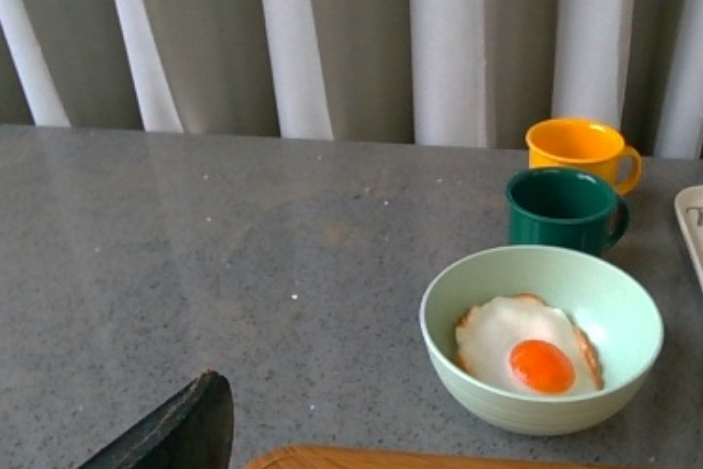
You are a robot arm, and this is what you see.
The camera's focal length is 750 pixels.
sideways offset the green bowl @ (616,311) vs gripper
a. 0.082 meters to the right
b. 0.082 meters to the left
a
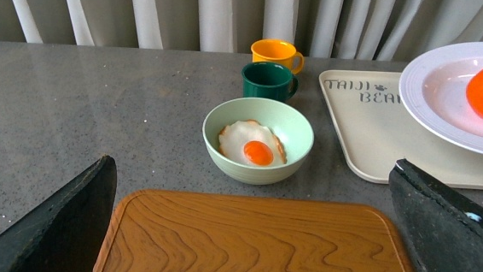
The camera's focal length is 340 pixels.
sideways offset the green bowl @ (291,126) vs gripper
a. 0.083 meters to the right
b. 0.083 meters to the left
a
